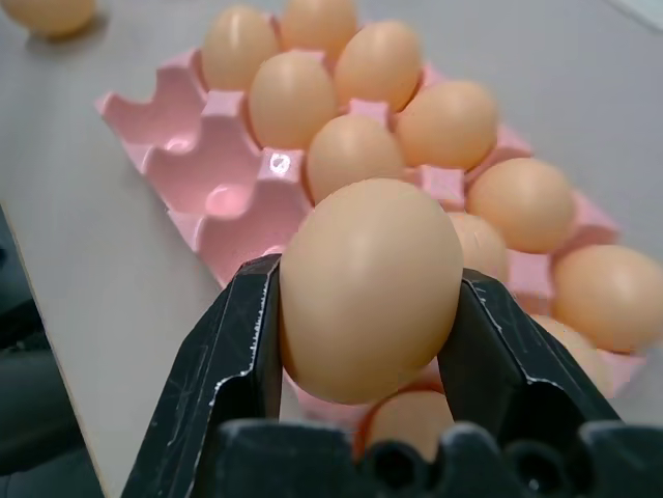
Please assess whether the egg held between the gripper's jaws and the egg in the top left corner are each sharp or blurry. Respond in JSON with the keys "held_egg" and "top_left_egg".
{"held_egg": "sharp", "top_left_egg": "blurry"}
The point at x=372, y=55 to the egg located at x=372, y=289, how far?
~0.149 m
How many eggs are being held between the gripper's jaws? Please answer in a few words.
One egg.
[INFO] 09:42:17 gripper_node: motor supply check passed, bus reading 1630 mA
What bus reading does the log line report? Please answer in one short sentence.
The log line reports a bus reading of 1630 mA.
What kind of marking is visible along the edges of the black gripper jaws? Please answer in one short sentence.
The edges of the black jaws bear pale, whitish scuff marks.
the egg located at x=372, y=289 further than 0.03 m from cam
yes
